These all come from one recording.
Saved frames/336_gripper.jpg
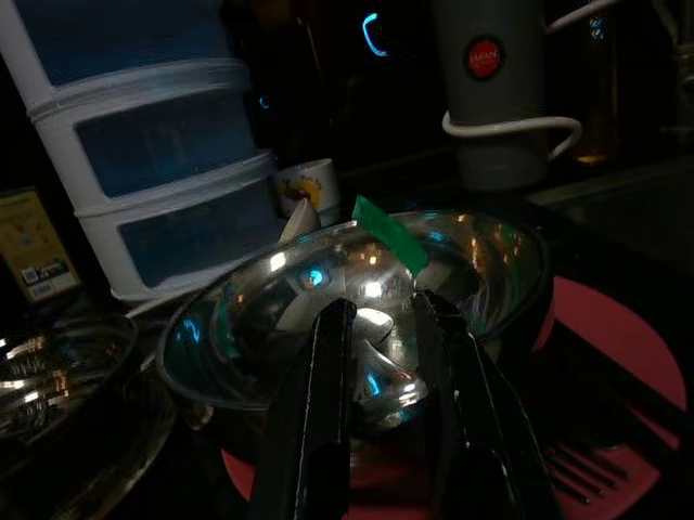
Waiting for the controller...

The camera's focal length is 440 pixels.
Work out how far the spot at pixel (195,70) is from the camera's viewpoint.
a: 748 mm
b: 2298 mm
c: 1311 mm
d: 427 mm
d: 427 mm

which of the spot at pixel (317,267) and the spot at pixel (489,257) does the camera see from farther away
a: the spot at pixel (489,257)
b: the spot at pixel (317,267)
b: the spot at pixel (317,267)

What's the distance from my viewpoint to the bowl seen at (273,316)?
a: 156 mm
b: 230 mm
b: 230 mm

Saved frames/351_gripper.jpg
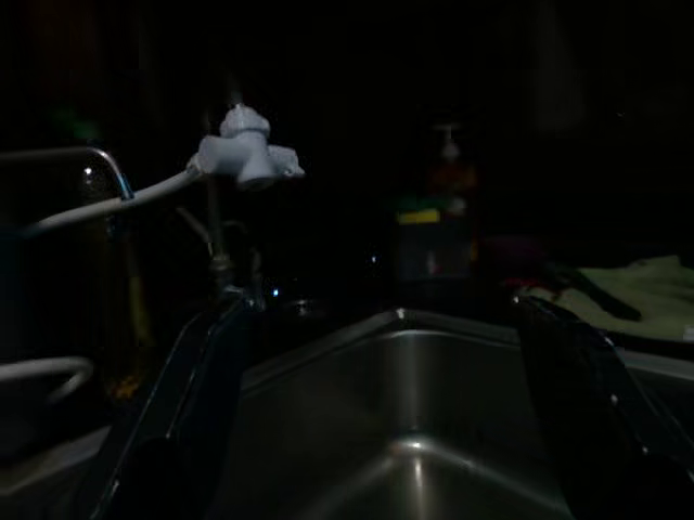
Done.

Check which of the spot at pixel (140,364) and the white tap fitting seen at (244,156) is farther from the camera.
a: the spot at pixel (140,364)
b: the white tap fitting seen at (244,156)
a: the spot at pixel (140,364)

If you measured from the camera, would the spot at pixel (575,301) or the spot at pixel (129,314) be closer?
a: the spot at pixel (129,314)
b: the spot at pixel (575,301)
a: the spot at pixel (129,314)

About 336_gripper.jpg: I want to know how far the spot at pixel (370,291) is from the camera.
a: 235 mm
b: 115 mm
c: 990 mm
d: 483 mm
a: 235 mm

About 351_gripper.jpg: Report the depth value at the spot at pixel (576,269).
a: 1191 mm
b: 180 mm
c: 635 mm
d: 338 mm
c: 635 mm

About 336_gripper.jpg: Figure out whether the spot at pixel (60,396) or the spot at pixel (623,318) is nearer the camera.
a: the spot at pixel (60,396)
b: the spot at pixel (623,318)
b: the spot at pixel (623,318)

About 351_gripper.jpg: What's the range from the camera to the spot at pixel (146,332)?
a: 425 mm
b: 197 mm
a: 425 mm

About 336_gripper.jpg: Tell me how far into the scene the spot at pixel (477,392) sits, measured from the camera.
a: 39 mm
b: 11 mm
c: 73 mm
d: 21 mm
c: 73 mm

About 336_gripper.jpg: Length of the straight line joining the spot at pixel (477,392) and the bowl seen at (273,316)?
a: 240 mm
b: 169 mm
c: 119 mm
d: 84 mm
b: 169 mm

